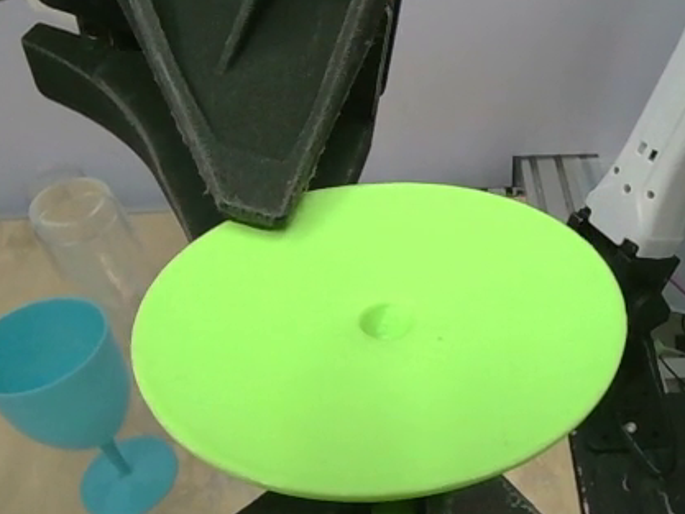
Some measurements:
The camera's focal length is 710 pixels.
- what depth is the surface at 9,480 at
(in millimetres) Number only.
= 600
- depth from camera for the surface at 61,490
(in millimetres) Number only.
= 585
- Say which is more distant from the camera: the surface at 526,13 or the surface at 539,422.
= surface at 526,13
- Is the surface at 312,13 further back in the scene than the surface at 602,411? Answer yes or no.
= no
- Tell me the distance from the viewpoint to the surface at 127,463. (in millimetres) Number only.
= 580
